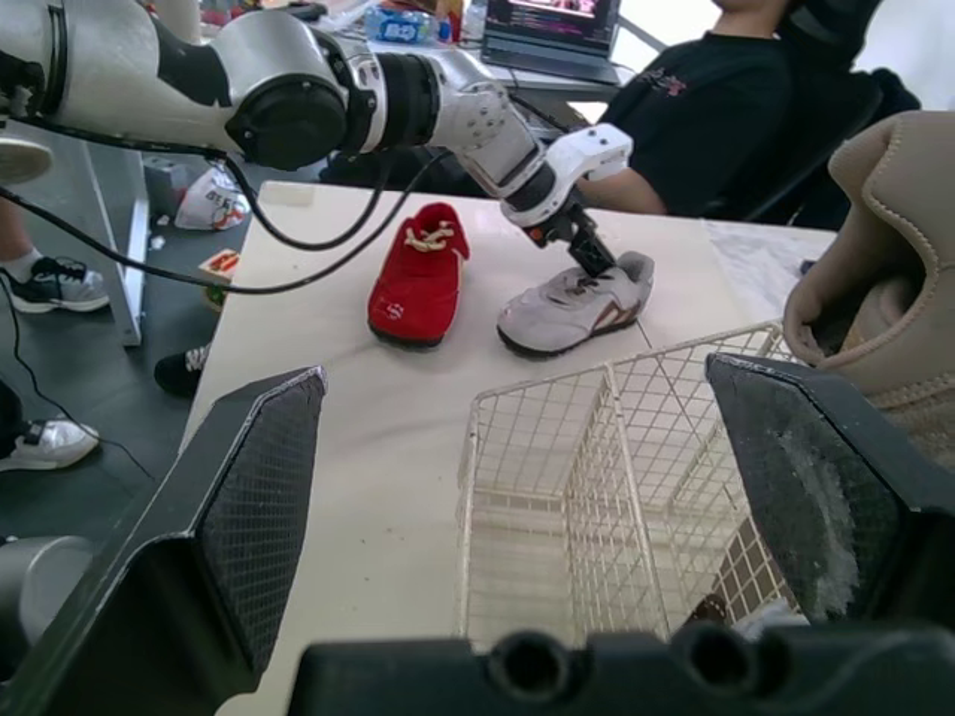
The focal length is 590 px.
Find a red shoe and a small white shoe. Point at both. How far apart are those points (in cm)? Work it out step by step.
Red shoe: pixel (412, 305), depth: about 48.1 cm
Small white shoe: pixel (51, 443), depth: about 116.3 cm
Offset in the image plane: about 83.8 cm
Depth offset = 116.3 - 48.1 = 68.2 cm
Total distance = sqrt(offset in the image plane^2 + depth offset^2) = sqrt(83.8^2 + 68.2^2) = 108.0 cm
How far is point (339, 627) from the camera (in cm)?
31.7
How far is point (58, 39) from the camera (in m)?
0.264
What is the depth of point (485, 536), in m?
0.374
